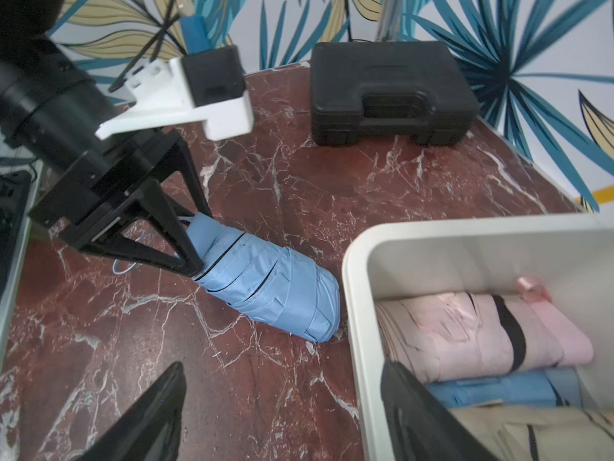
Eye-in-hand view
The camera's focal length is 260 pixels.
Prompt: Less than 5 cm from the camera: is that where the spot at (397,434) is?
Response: No.

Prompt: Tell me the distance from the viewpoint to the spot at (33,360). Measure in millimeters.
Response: I'd estimate 248 mm.

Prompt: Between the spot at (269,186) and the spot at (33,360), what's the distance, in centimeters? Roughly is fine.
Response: Estimated: 33 cm.

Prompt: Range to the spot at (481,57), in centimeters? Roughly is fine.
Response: About 47 cm from the camera.

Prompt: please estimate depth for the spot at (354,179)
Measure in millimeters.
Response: I'd estimate 388 mm.

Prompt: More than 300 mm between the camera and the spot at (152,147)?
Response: No.

